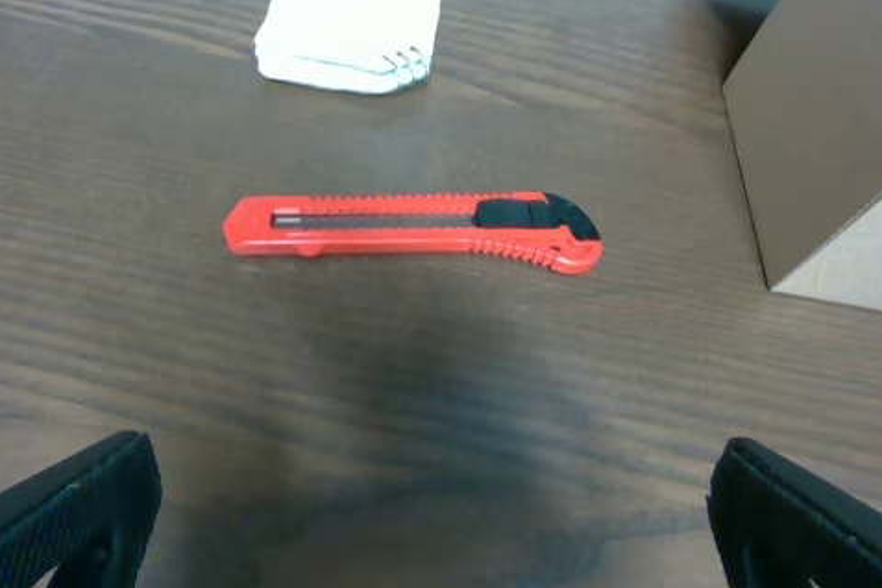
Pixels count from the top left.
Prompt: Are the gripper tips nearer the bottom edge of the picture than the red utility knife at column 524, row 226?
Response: Yes.

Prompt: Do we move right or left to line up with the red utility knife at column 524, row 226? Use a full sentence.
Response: To reach the red utility knife at column 524, row 226, the hand has to go right.

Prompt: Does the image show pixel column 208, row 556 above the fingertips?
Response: No.

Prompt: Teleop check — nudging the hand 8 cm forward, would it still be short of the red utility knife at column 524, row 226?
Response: Yes

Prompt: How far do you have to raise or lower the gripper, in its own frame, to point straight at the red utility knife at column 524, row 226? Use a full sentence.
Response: The up/down move of the end effector in its own frame that lines it up with the red utility knife at column 524, row 226 is 2.3 cm down.

